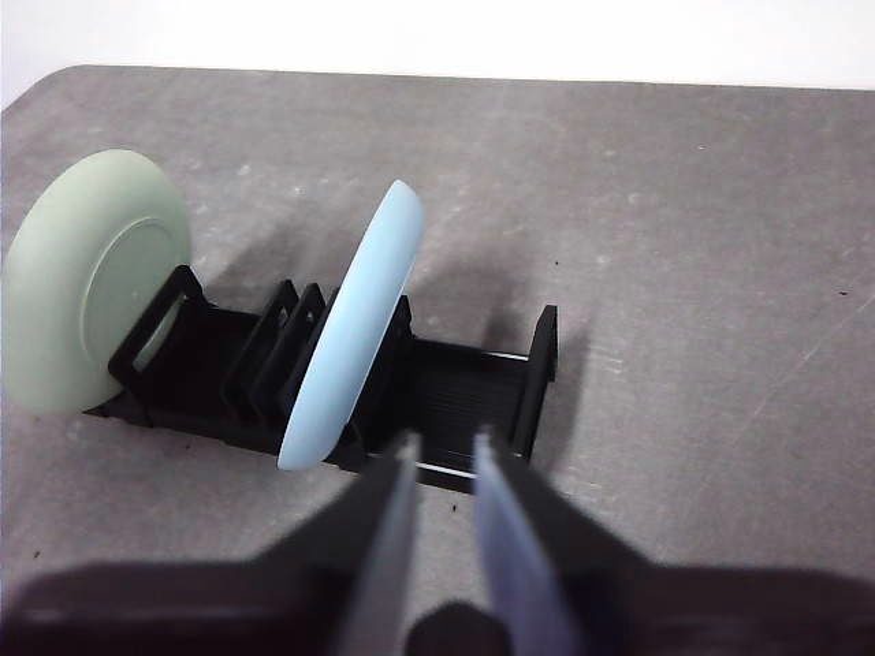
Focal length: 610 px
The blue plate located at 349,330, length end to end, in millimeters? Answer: 172 mm
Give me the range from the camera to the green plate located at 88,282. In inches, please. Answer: 15.5 in
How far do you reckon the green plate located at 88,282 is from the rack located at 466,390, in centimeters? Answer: 26.7 cm
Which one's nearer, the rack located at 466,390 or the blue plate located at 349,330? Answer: The blue plate
